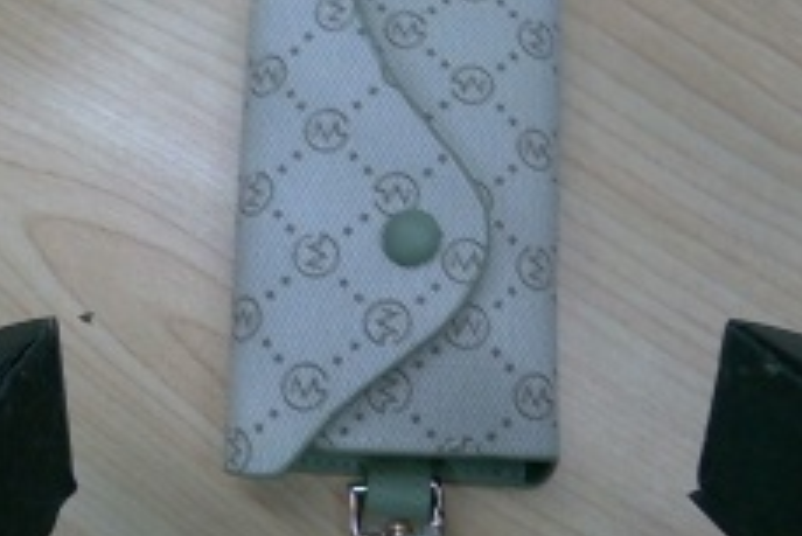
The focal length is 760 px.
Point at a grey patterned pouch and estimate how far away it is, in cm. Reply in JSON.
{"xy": [393, 313], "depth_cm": 13.7}
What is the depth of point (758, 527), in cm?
8.3
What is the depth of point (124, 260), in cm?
16.7
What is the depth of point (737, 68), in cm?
17.1
